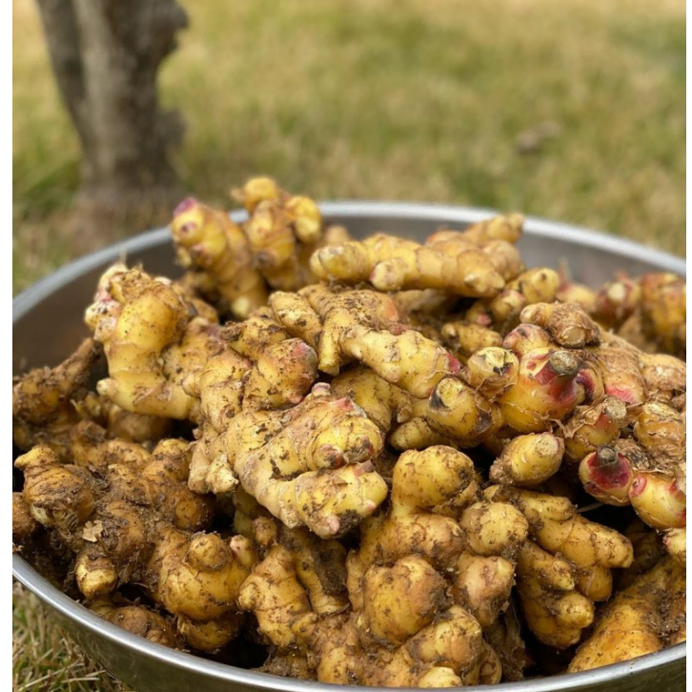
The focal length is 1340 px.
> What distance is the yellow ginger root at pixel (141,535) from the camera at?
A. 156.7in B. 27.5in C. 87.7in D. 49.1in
B
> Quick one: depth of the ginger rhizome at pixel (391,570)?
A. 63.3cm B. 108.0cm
A
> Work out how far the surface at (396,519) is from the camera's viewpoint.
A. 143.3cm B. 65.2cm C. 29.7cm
B
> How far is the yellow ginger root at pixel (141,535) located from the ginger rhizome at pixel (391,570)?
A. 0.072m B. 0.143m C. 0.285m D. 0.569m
B
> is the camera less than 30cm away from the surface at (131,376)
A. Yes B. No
B
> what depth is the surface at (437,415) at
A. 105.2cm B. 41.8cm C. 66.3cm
C
